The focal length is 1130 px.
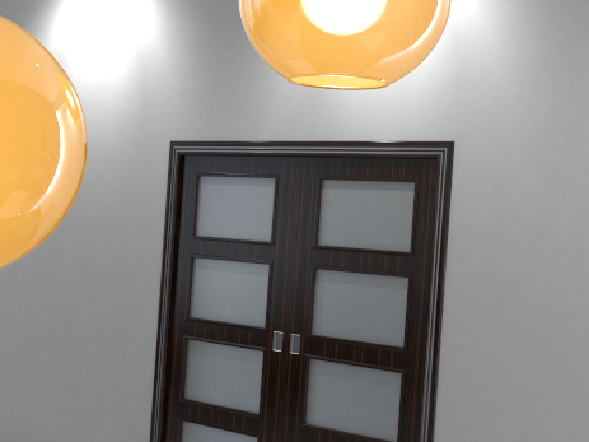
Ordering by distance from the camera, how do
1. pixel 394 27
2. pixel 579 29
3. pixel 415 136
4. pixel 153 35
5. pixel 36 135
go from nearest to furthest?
pixel 36 135 → pixel 394 27 → pixel 579 29 → pixel 415 136 → pixel 153 35

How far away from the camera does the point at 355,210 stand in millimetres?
5601

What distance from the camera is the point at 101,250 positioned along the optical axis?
6.59 metres

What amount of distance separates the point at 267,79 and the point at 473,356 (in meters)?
1.80

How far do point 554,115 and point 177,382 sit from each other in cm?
253

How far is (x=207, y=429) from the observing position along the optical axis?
6089mm

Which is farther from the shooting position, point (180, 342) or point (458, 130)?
point (180, 342)

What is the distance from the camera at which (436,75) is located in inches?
210

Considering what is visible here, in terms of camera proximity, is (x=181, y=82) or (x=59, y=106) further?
(x=181, y=82)

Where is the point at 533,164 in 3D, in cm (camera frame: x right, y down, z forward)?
(103, -24, 503)

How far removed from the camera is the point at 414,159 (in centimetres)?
540

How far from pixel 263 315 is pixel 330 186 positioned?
771 mm

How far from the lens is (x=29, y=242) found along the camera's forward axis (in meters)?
1.25

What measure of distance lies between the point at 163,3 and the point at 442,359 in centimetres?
261

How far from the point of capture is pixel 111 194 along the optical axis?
656 cm

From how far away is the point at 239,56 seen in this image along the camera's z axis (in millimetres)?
6035

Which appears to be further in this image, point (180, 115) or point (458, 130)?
point (180, 115)

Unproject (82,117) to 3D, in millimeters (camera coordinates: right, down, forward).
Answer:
(-244, -119, 1284)

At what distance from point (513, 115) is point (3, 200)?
415 centimetres

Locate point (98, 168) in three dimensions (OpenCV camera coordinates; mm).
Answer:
(-1165, -311, 6637)

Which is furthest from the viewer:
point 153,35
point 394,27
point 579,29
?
point 153,35

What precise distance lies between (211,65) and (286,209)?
0.94 metres

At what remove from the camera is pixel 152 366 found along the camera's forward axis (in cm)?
630
